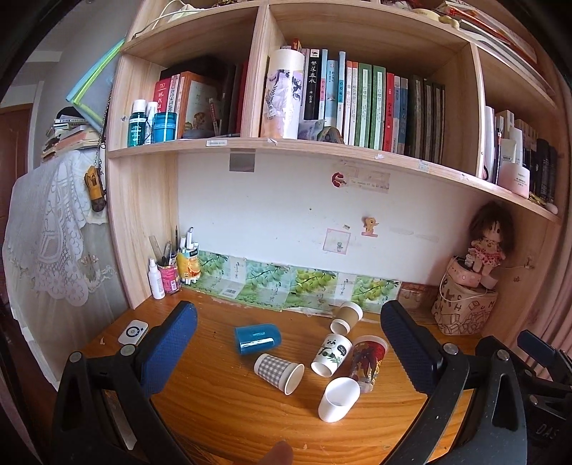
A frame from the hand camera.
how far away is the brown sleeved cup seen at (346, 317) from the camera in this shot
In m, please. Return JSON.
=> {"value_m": 0.534}
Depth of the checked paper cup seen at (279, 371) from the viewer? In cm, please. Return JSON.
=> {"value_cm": 35.9}
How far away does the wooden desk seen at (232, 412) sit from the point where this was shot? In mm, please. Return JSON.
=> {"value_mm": 309}
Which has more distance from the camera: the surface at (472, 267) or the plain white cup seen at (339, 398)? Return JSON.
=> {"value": "surface at (472, 267)"}
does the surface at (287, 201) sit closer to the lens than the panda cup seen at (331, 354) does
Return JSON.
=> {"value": false}
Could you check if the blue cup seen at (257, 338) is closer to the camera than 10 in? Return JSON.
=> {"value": false}
